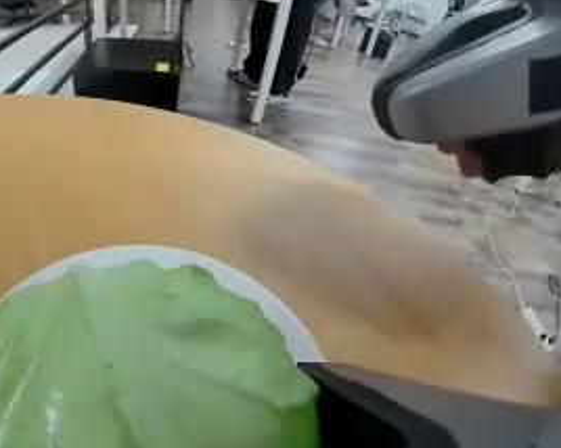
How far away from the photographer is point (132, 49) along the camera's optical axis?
1.05 meters

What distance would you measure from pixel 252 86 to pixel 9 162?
7.453 ft

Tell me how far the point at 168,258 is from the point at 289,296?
0.06m

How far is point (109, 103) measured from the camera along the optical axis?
234 millimetres

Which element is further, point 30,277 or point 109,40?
point 109,40

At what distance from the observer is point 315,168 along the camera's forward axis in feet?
0.84

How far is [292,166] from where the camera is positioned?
0.25 meters

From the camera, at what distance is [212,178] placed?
20.6cm

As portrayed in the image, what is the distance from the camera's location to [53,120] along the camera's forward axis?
0.20 metres

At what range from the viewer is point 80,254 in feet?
0.41

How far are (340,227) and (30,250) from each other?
0.604ft

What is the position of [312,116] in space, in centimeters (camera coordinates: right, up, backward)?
(24.3, 71.4, -219.8)

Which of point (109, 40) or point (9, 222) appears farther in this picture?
point (109, 40)

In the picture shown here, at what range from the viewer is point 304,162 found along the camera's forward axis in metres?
0.26

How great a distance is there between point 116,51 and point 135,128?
1096 millimetres

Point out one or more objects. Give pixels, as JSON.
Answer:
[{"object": "cabbage", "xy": [130, 446]}]

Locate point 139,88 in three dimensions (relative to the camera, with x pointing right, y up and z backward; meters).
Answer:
(-0.449, 0.474, -0.956)

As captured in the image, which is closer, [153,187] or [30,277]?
[30,277]
